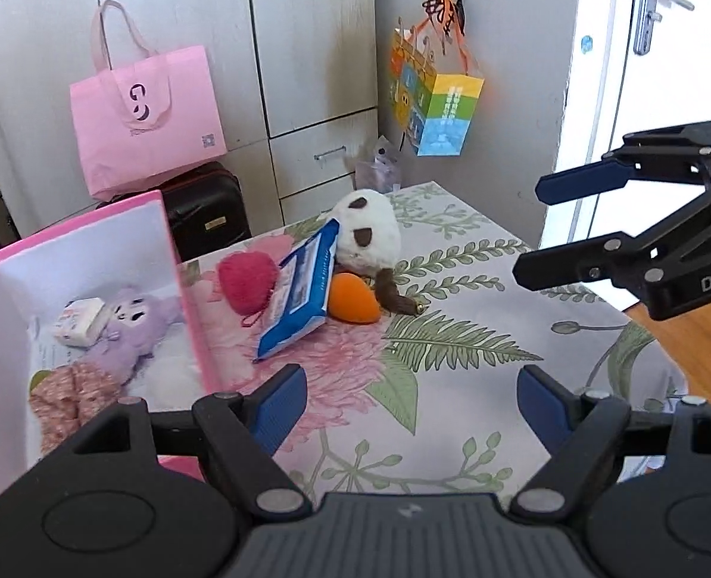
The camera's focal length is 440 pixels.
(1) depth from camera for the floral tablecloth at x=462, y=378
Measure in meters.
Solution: 0.340
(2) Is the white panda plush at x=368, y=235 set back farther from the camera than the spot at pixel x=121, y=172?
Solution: No
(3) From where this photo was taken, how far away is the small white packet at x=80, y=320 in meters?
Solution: 0.349
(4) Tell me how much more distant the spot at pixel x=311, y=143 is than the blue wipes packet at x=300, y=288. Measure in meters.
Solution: 0.809
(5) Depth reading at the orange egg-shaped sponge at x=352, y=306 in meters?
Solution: 0.380
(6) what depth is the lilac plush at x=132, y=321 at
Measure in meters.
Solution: 0.353
